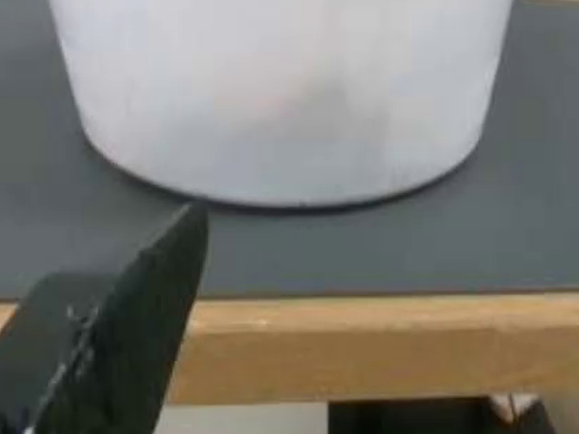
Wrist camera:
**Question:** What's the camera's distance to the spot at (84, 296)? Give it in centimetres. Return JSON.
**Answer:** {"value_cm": 10.2}

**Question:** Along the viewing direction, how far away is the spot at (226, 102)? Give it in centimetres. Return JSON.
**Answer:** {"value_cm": 25.7}

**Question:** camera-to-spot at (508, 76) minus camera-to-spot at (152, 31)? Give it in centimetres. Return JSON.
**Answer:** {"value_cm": 16.2}

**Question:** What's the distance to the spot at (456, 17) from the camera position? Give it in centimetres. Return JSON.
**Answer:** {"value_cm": 25.9}

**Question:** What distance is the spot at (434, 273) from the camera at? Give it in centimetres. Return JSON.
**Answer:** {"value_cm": 24.7}

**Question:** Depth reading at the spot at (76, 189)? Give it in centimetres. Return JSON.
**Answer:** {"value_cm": 29.6}

